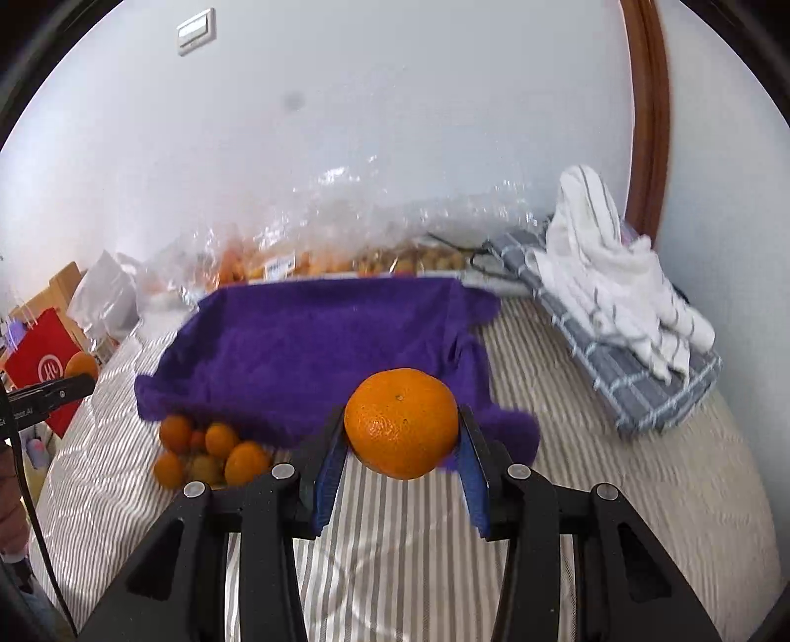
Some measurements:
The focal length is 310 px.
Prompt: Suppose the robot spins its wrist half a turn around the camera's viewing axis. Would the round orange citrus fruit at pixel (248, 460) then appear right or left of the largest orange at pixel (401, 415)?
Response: Right

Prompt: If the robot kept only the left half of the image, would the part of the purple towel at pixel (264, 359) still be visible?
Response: Yes

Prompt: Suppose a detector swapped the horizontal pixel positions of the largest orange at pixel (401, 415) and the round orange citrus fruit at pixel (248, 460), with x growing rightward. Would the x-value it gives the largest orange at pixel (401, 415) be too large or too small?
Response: Too small

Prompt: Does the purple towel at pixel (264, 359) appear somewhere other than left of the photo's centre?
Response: No

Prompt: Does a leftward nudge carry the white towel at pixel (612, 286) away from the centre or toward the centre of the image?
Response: Toward the centre

